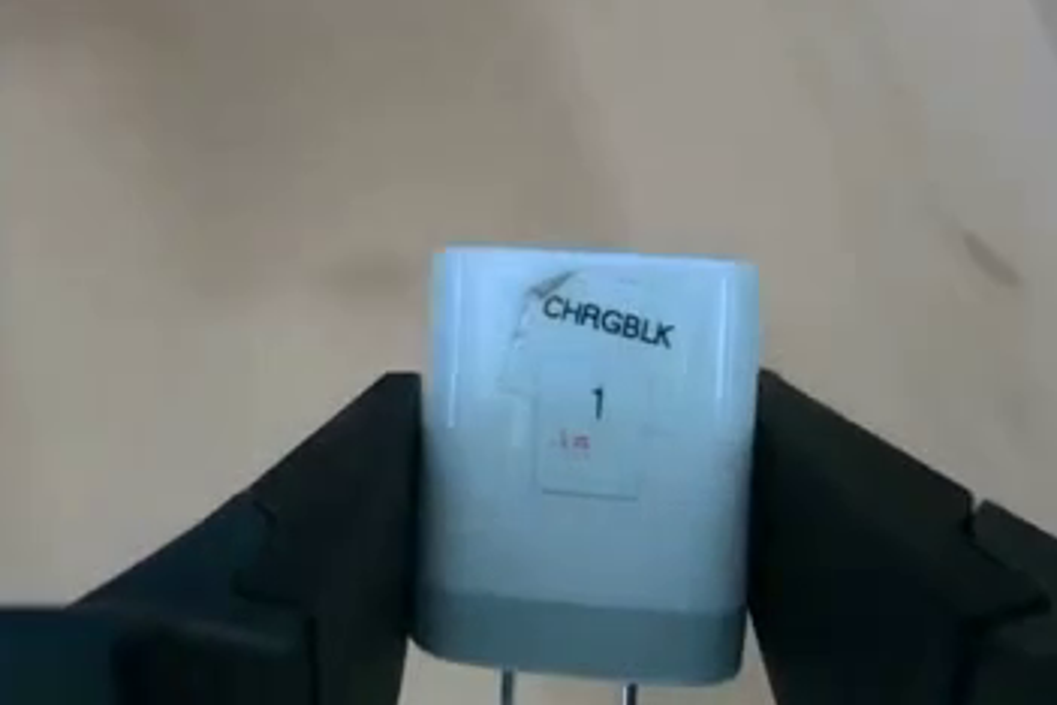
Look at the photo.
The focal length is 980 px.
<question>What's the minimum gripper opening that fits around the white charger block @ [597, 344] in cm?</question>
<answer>Around 2.9 cm across.</answer>
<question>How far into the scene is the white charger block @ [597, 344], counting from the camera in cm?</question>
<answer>The camera is 8.7 cm from the white charger block @ [597, 344].</answer>
